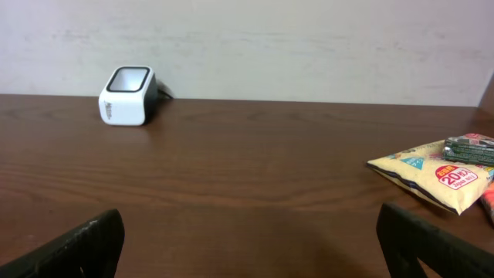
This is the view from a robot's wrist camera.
Q1. sideways offset the scanner at (128, 96) vs gripper
Report lengths in inches. Reply in plain English.
A1. From here, 8.6 in left.

Q2. Quick one: is the yellow packet at (432, 174) leftward of the tool tip? (yes/no)
A2. no

Q3. Along the approach direction, how far must the gripper still advance to reach the yellow packet at (432, 174) in inches? Reply in plain English.
A3. The yellow packet at (432, 174): 7.7 in.

Q4. Camera-to-scanner at (128, 96) range in inches? Reply in plain English.
A4. I'd say 18.2 in.

